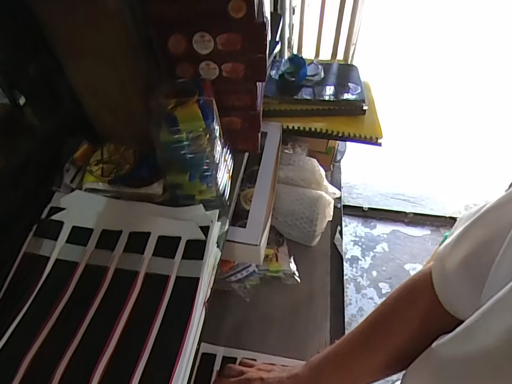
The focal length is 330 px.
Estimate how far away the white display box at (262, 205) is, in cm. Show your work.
Opposite edges: (272, 121), (240, 262)
Real span ≈ 27.5 cm
Span in pixels = √((272 - 240)² + (262 - 121)²) = 145 px
Distance = focal length × real span / span in pixels = 330 × 27.5 / 145 = 62.6 cm
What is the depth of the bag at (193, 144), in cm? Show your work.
Opposite edges: (187, 79), (208, 209)
Real span ≈ 16.3 cm
Span in pixels = √((208 - 187)² + (209 - 79)²) = 132 px
Distance = focal length × real span / span in pixels = 330 × 16.3 / 132 = 40.8 cm
